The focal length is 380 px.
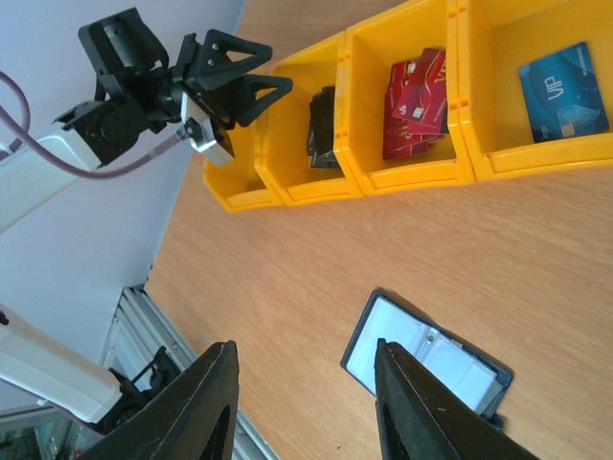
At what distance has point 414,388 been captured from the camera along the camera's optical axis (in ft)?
0.22

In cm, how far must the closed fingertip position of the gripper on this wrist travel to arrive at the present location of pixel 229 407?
2.1

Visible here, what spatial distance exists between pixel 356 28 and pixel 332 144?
0.456 ft

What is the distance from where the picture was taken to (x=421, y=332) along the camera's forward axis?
38.3cm

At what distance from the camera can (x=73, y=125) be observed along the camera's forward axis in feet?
1.22

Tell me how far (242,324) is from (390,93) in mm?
382

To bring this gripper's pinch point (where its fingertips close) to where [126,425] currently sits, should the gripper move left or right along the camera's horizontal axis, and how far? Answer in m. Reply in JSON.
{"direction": "left", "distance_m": 0.027}

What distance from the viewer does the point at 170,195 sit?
2.676ft

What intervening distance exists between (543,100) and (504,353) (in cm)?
23.4

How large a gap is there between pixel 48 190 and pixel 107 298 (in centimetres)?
48.6

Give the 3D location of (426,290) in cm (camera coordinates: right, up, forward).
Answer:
(12.8, -6.6, 39.3)

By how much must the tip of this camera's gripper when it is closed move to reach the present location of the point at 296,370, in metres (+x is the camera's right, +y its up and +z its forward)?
(-0.010, -0.153, 0.395)

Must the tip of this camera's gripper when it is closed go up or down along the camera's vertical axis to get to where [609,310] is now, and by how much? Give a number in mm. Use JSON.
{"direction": "down", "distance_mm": 32}

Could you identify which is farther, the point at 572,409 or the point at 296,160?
the point at 296,160

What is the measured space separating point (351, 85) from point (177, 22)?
46.2 centimetres

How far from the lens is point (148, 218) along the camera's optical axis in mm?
803

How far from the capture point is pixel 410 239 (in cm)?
41.3

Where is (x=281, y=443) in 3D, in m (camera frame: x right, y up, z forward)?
(-0.030, -0.283, 0.490)

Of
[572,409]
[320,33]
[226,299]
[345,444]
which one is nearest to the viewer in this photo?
[572,409]

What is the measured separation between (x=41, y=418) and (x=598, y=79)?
1088 millimetres

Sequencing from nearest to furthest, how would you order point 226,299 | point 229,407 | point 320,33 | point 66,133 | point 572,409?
point 229,407 < point 572,409 < point 66,133 < point 320,33 < point 226,299

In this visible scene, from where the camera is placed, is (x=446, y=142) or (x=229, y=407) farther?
(x=446, y=142)

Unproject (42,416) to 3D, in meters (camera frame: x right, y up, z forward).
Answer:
(-0.559, -0.405, 0.797)

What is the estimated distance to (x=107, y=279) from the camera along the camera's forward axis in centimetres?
79.6

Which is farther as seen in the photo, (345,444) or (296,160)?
(296,160)

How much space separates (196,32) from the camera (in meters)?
0.71

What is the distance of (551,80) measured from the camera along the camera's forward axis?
13.39 inches
